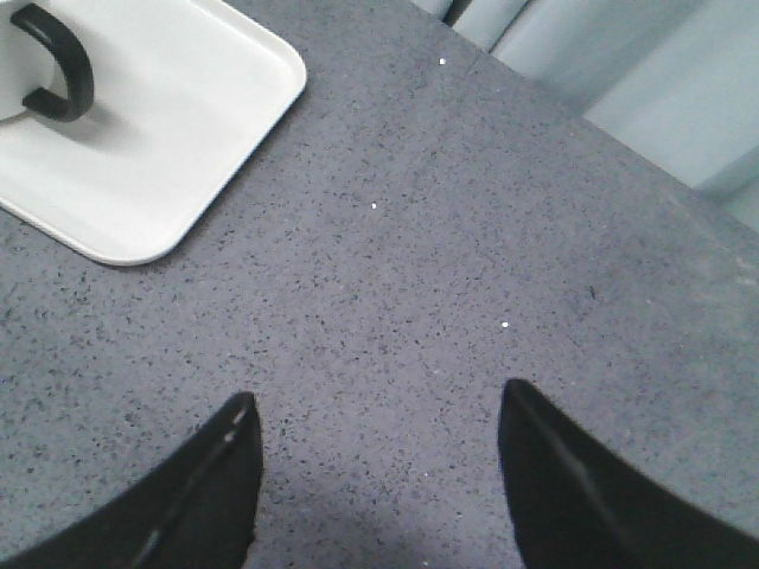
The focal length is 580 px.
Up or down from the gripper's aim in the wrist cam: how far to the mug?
8.2 cm up.
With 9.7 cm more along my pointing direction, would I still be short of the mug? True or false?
True.
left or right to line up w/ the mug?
Left.
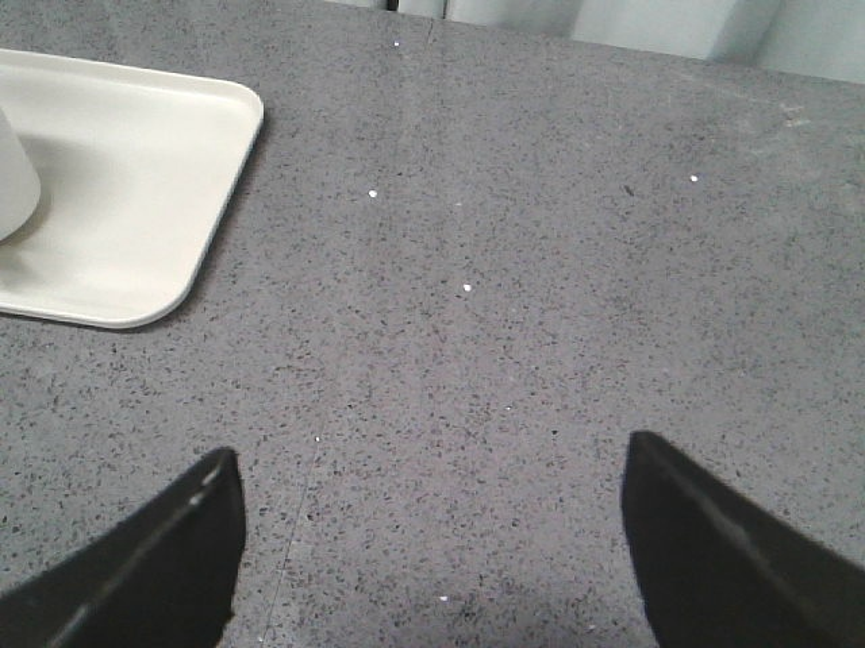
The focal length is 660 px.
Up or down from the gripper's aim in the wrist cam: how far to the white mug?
0.4 cm up.
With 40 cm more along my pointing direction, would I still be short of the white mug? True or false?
False.
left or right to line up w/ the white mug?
Left.
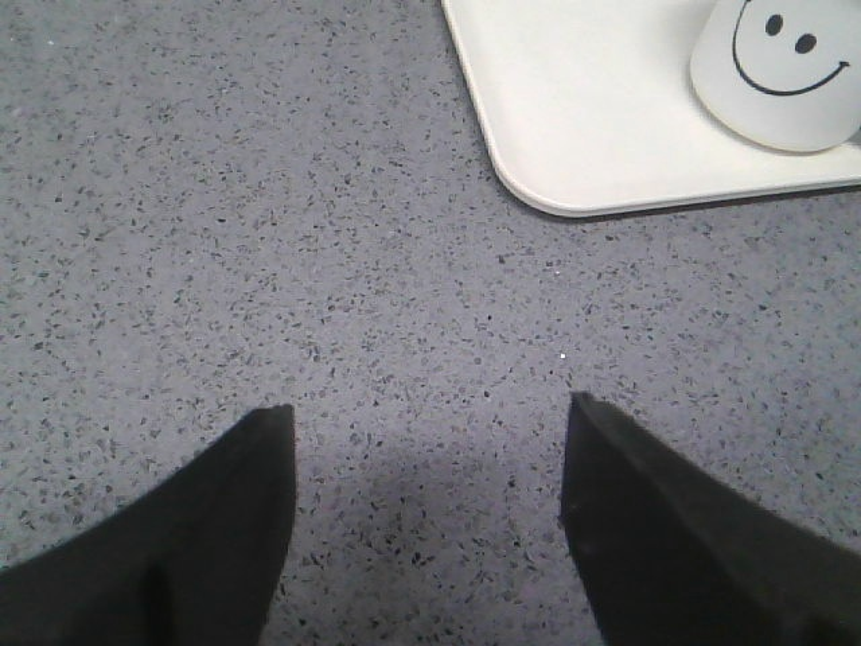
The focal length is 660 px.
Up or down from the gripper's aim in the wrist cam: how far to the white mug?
6.4 cm up.
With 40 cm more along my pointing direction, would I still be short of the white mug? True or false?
False.
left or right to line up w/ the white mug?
Right.
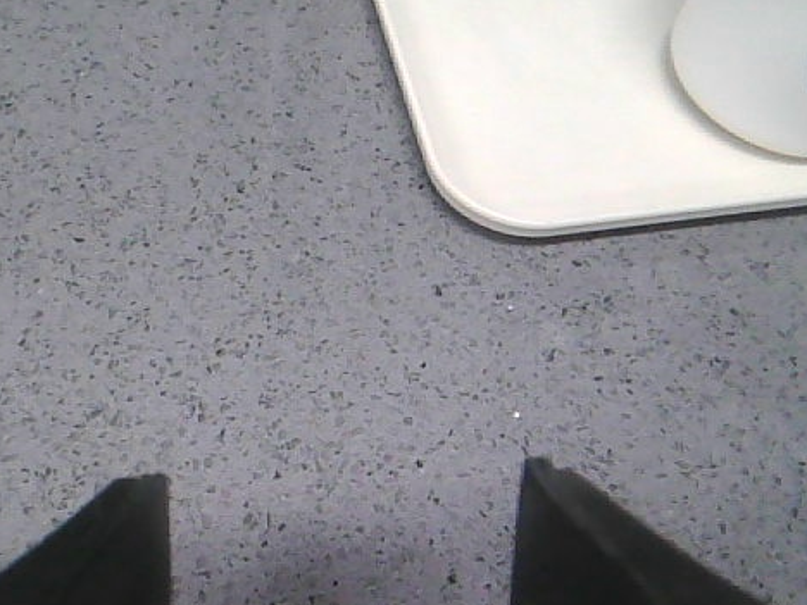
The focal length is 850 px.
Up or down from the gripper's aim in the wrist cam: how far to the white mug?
6.3 cm up.
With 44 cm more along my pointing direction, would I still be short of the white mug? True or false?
False.
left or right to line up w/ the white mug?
Right.
